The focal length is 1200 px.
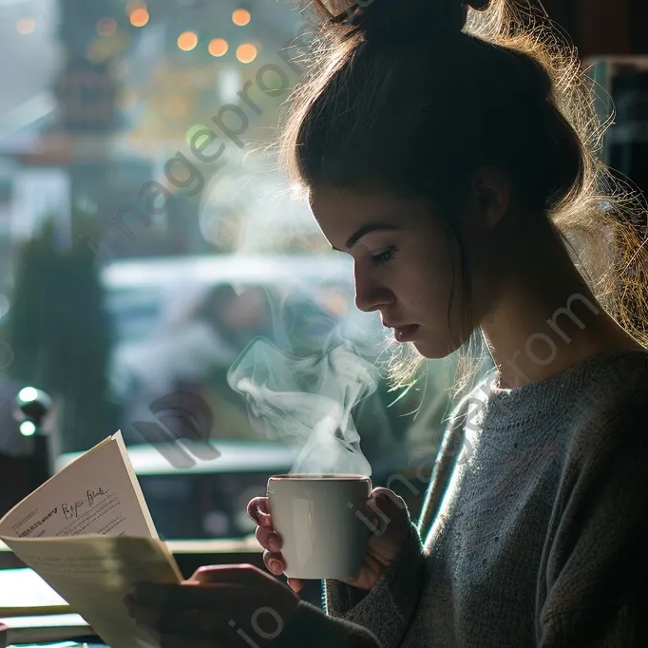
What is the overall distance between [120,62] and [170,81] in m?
0.17

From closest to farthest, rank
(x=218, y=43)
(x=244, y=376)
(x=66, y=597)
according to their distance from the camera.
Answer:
1. (x=66, y=597)
2. (x=244, y=376)
3. (x=218, y=43)

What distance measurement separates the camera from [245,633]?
835mm

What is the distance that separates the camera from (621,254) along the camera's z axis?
143 centimetres

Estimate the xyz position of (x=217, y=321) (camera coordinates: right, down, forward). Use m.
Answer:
(-0.29, -0.01, 3.25)

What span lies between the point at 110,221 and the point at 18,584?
1.54 meters

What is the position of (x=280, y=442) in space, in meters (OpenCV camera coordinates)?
(-0.11, 0.31, 3.08)

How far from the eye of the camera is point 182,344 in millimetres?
3247

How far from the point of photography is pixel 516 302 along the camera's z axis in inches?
46.7

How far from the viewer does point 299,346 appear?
288 centimetres

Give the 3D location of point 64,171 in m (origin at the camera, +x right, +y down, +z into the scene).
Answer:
(-0.72, -0.42, 3.31)

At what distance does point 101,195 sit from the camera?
315 cm

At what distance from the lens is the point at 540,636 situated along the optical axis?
929 millimetres

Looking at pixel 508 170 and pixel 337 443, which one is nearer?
pixel 508 170

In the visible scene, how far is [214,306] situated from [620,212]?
1.88 metres

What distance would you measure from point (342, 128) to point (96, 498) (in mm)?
428

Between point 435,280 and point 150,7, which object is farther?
point 150,7

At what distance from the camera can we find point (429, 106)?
117 centimetres

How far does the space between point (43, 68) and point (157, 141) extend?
38cm

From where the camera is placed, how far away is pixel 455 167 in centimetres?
116

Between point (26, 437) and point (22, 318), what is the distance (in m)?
0.80

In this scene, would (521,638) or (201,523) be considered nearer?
(521,638)

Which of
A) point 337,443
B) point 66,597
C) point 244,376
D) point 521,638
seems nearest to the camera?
point 66,597
